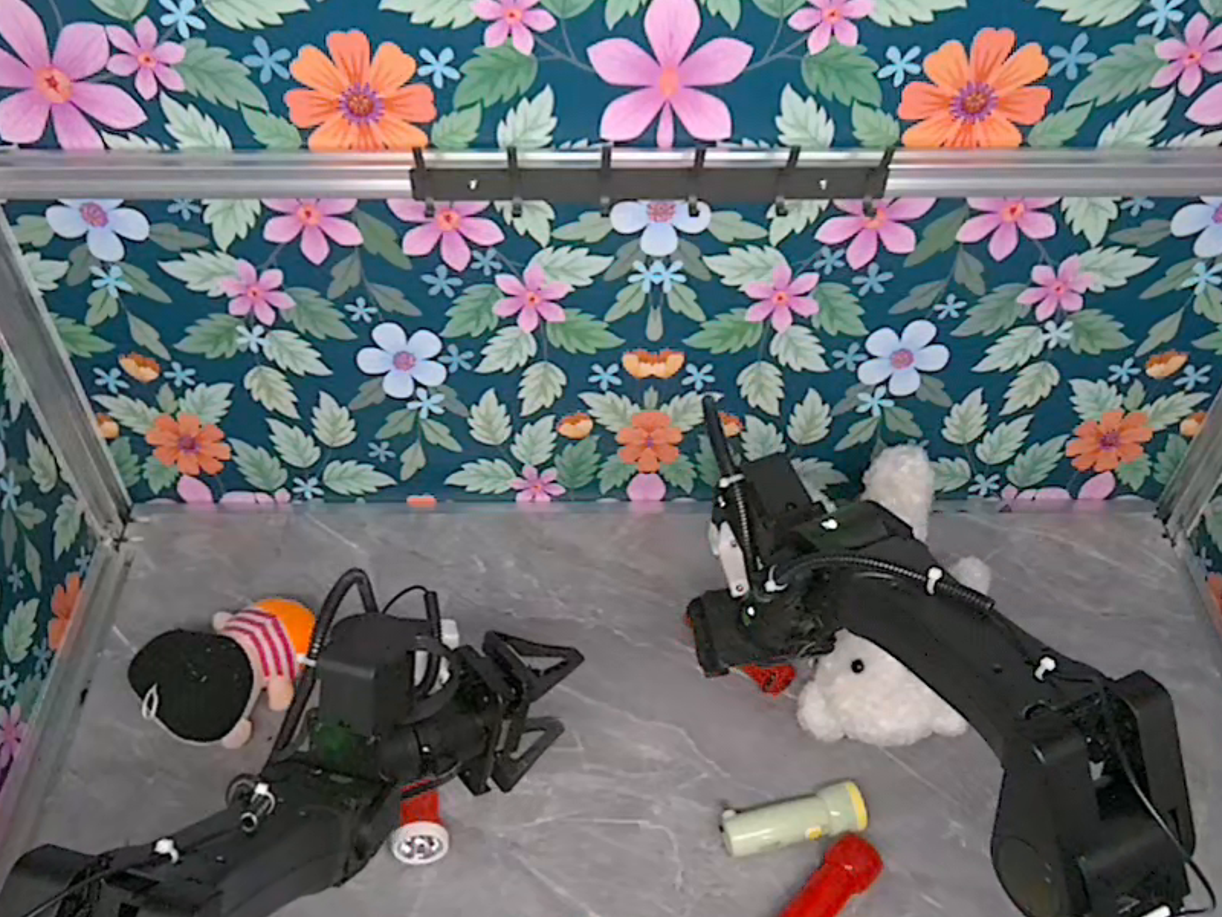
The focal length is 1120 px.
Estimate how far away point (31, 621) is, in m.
1.127
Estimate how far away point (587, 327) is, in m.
1.094
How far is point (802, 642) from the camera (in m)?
0.926
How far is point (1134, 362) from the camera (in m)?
1.121
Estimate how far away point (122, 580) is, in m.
1.191
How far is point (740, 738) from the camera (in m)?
1.042
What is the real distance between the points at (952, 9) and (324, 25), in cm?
48.3
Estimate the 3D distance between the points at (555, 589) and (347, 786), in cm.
49.2
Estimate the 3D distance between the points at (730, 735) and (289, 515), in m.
0.553
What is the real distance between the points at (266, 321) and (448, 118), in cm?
27.9
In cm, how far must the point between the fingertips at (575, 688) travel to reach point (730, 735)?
21.4
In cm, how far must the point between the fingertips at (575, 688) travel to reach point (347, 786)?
23.8
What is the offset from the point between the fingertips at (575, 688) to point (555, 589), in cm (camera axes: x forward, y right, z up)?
27.3, -2.4, 8.5
